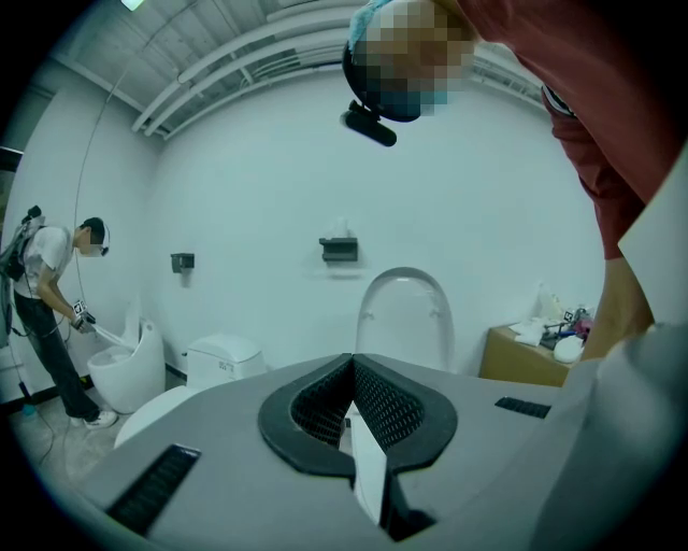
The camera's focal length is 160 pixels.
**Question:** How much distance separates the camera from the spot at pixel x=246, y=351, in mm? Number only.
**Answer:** 584

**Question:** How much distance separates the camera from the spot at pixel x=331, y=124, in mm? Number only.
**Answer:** 774

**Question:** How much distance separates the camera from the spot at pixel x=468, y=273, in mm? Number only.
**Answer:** 720

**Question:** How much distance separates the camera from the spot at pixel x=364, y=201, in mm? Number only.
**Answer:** 763

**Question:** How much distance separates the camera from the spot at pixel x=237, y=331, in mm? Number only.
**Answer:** 829

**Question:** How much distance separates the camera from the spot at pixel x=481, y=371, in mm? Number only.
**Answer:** 687

